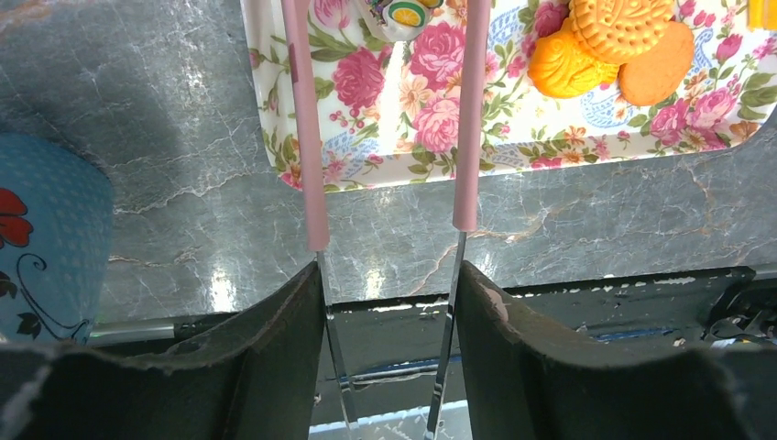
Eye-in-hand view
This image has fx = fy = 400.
The gap from the gripper tips to the orange biscuit seen at (651, 75) is around 7.1 inches.
Measured along the approach axis, the fingertips are short of the blue flowered cup seen at (55, 188) by 0.5 inches.
Projected onto the approach axis, the distance from the fingertips to the tray seen at (387, 82) comes to 3.4 inches.
The lateral move that lines the hand up with the blue flowered cup seen at (55, 188) is 4.5 inches left.
